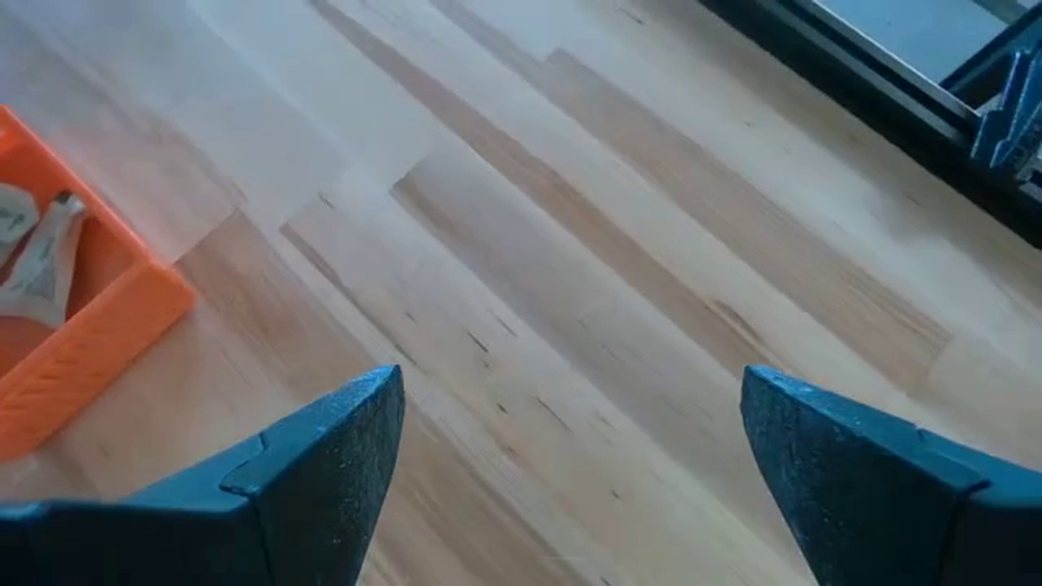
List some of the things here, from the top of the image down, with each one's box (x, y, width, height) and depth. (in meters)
black metal frame: [698, 0, 344, 247], 0.237 m
black metal frame: [941, 3, 101, 104], 0.263 m
orange plastic bin: [0, 106, 194, 353], 0.181 m

